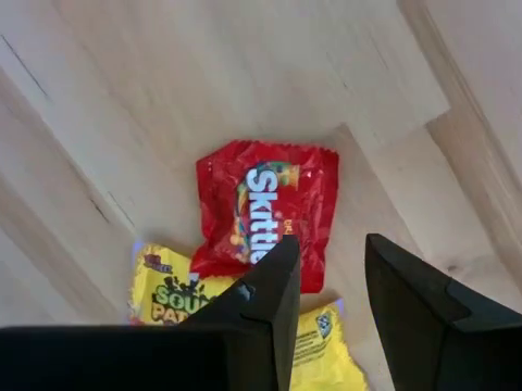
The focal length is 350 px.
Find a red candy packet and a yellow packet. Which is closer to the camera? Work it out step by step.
Red candy packet: at (266, 183), depth ≈ 16.7 cm
Yellow packet: at (168, 297), depth ≈ 19.1 cm
Depths: 16.7 < 19.1
Answer: red candy packet
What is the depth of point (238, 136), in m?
0.174
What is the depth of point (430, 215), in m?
0.175
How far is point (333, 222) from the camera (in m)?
0.182
